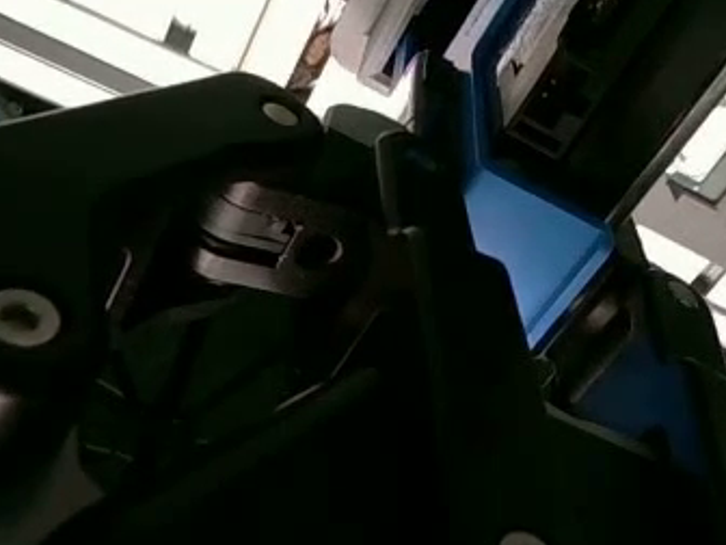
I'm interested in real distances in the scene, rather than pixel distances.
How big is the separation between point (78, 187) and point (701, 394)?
0.071 m

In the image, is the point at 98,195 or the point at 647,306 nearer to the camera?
the point at 98,195

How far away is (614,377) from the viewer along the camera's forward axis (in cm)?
11.6

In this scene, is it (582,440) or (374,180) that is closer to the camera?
(582,440)

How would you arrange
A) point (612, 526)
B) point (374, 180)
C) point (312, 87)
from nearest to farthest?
point (612, 526) < point (374, 180) < point (312, 87)

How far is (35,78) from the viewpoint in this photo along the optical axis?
0.912 feet

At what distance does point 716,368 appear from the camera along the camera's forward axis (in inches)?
4.36

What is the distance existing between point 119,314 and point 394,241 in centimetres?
3.1

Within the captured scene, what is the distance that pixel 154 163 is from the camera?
0.093 m

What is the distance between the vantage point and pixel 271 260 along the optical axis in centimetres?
10.9

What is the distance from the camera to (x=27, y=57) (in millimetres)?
274

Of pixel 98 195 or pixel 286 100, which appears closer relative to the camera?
pixel 98 195

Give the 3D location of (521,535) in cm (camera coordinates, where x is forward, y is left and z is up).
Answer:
(6.8, -1.3, -2.1)

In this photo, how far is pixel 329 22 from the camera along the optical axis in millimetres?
260

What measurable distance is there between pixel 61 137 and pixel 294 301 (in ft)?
0.116

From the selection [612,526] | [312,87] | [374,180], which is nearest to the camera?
[612,526]

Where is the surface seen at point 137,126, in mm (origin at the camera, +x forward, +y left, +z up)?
(97, 25, 17)

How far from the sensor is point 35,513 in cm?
6.8

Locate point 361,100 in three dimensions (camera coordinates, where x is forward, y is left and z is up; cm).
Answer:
(27.0, 0.0, 5.5)

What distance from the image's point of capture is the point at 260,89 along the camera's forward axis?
0.374 ft

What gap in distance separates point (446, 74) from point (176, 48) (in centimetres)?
14.5

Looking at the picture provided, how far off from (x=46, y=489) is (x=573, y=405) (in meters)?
0.075
